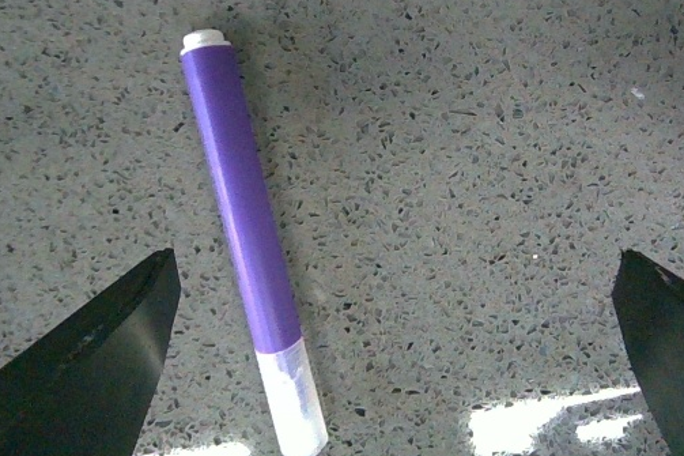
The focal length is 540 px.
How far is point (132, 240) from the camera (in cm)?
17.3
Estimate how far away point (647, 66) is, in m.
0.173
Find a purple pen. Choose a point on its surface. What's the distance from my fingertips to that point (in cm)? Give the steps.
Where the fingertips would meet: pixel (390, 272), depth ≈ 10.2 cm
Purple pen: pixel (208, 57), depth ≈ 15.9 cm
Ahead = object depth - fingertip depth = 15.9 - 10.2 = 5.7 cm
Right of the fingertips ≈ -4.8 cm
Down from the fingertips ≈ -5.1 cm
Straight-line distance = √(ahead² + right² + down²) = √(5.7² + (-4.8)² + (-5.1)²) = 9.0 cm
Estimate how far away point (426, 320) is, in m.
0.175
